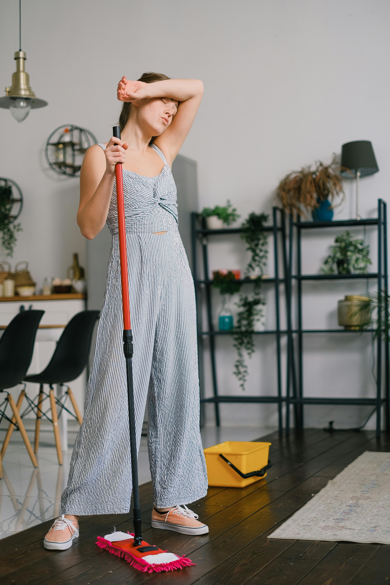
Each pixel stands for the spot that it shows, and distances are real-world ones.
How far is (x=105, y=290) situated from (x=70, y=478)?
0.61 meters

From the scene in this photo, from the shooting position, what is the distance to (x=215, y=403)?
4723 mm

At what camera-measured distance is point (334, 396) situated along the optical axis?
4.43 m

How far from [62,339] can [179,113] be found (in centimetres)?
201

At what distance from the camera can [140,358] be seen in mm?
1952

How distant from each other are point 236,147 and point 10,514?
325 cm

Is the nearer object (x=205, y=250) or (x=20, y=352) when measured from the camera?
(x=20, y=352)

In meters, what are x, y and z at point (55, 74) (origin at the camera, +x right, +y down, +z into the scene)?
(-1.23, -1.93, 5.36)

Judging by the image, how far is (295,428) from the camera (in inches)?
174

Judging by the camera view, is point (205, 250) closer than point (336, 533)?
No

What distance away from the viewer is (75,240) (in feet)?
17.2

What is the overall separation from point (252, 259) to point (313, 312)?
60 cm

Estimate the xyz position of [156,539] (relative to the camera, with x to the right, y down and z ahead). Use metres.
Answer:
(-0.13, 0.81, 2.00)

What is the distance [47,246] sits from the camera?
5.36 metres

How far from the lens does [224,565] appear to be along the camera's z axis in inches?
69.0

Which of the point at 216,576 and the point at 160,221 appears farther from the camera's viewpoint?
the point at 160,221

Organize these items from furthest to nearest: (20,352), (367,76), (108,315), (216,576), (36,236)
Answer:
(36,236), (367,76), (20,352), (108,315), (216,576)

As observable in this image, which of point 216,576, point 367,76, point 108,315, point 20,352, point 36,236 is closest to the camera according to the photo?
point 216,576

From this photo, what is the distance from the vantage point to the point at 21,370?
3223 millimetres

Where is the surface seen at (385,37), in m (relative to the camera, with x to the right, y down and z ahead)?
(1.35, -1.81, 4.31)

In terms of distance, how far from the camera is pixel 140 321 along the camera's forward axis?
6.39 feet

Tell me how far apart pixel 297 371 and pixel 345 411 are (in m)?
0.45

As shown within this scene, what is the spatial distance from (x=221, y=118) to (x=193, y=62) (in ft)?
1.70
